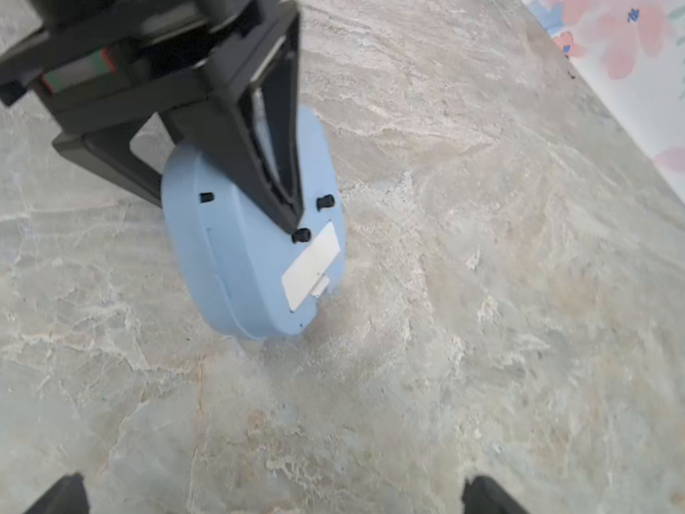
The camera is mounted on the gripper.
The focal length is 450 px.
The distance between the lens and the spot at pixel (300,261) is 19.7 centimeters.
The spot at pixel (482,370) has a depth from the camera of 33.3 centimeters.
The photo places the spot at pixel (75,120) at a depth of 13.6 centimeters.
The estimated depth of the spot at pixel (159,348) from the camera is 23.4 centimeters.
